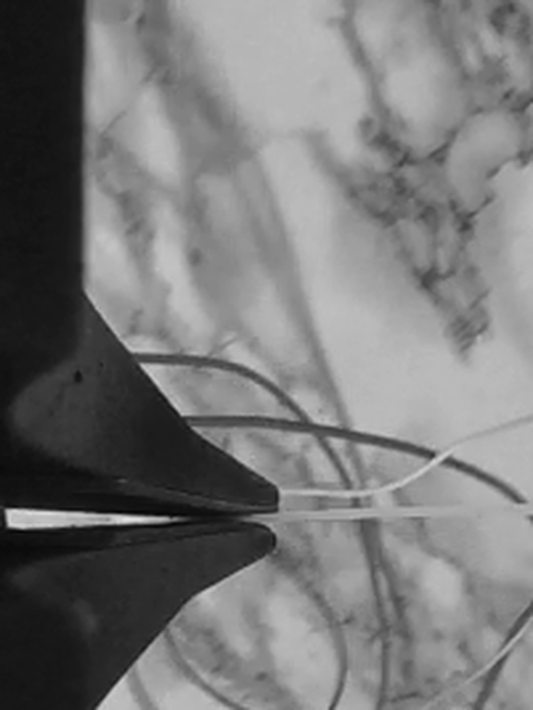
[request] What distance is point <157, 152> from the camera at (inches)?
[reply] 10.9
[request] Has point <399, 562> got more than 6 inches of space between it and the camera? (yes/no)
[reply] yes
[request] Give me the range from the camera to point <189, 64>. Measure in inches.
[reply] 10.4
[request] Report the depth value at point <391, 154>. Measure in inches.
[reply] 10.5
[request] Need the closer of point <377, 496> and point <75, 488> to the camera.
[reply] point <75, 488>
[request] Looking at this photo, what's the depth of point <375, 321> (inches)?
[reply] 11.3
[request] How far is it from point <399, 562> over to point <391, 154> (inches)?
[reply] 5.2
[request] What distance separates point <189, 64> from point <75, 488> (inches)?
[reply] 7.8
